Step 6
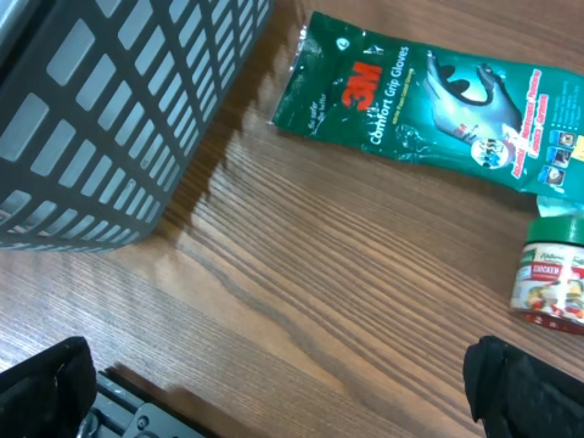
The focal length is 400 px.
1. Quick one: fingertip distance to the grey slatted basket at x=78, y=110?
6.0 inches
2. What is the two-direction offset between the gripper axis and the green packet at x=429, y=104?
5.5 inches right and 0.2 inches up
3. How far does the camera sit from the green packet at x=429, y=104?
15.0 inches
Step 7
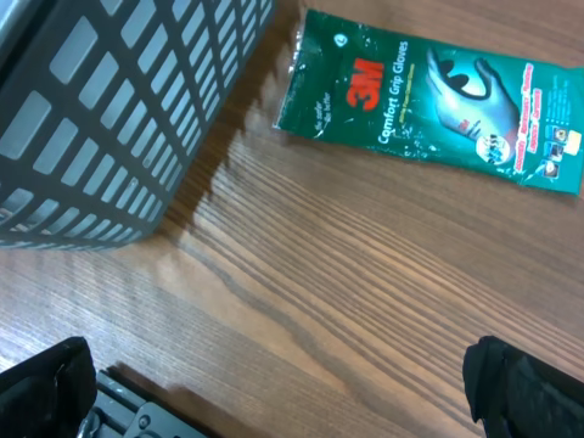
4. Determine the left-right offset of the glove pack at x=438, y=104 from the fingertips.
5.8 inches right
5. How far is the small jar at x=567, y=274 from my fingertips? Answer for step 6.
11.9 inches
